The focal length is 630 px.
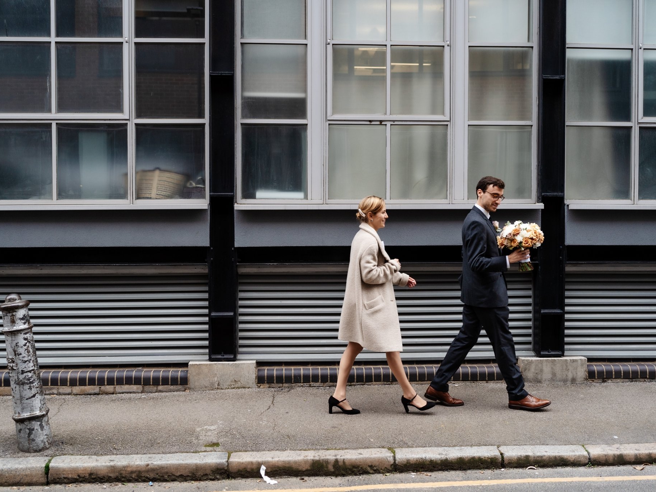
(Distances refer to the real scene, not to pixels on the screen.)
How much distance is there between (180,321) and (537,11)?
5375 mm

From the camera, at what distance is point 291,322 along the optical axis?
7277mm

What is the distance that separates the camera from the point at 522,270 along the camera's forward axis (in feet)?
19.8

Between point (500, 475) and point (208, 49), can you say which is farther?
point (208, 49)

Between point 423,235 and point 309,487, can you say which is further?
point 423,235

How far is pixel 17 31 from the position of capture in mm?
7086

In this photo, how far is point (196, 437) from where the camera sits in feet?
17.4

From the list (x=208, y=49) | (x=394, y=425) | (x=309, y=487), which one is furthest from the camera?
(x=208, y=49)

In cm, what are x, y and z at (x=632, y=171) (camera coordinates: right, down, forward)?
(356, -88, 739)

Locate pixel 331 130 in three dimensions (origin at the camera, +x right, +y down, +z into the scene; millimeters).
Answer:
(44, -1329, 7269)

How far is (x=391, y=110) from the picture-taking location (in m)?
7.33

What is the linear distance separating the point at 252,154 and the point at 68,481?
390cm

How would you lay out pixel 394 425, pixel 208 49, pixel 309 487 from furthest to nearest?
pixel 208 49
pixel 394 425
pixel 309 487

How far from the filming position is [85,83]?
23.4 feet

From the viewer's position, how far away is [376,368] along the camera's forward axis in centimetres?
703

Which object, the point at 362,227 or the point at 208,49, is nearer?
the point at 362,227

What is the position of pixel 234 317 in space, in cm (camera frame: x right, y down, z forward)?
(-104, 79, 703)

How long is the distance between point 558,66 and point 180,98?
4.27 m

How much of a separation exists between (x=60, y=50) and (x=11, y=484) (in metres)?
4.67

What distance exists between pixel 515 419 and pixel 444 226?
233cm

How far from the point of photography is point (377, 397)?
6496mm

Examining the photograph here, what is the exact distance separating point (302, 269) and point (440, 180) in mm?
1912

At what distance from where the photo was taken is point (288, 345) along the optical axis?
7285mm
